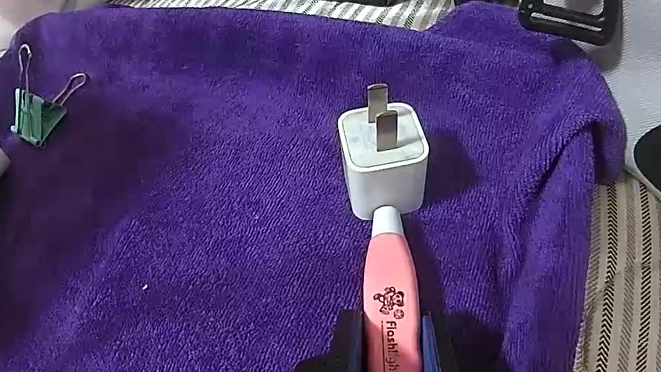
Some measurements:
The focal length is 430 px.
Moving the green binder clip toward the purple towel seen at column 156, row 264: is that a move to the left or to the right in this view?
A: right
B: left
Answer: A: right
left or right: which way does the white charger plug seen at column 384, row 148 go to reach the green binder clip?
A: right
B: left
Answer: B: left
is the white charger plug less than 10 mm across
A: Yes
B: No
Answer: B: No
